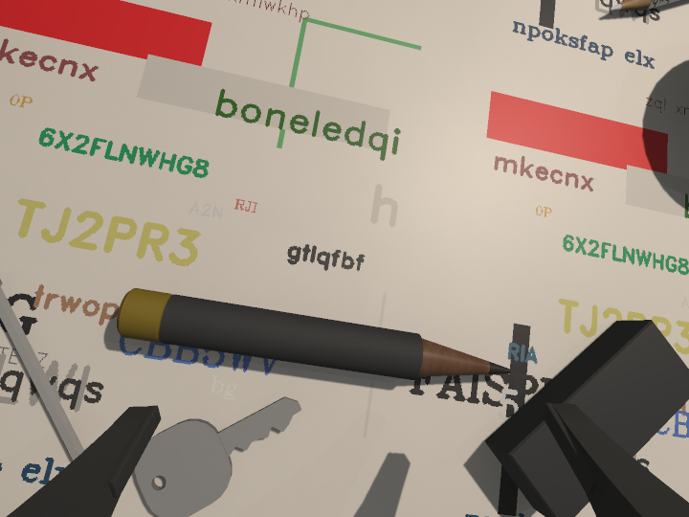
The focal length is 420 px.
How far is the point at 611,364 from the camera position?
13.3cm

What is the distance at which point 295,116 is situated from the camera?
0.483ft

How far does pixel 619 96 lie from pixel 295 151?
0.436ft

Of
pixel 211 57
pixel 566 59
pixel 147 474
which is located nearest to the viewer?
pixel 147 474

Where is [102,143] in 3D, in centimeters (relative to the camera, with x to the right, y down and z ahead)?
(-7.8, -3.7, 13.6)

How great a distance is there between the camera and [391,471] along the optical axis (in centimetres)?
13.3

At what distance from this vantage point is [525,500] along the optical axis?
0.452 feet

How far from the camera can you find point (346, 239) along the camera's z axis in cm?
14.3

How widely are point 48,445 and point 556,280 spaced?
171 millimetres

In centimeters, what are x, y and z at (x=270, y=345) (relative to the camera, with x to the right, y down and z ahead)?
(-2.1, 2.5, 12.0)

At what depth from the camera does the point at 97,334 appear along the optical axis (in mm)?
127

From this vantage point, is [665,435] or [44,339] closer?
[44,339]

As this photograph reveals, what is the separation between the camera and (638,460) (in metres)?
0.146

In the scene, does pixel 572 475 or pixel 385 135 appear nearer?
pixel 572 475

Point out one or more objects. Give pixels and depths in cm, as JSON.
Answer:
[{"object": "marker", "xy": [290, 337], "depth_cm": 12.1}, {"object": "block", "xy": [609, 391], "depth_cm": 13.1}, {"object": "hex key", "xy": [39, 378], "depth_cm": 12.0}]

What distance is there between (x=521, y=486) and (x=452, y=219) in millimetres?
90

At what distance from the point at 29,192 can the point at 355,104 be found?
0.109m

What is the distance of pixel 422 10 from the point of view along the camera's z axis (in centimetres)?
16.2
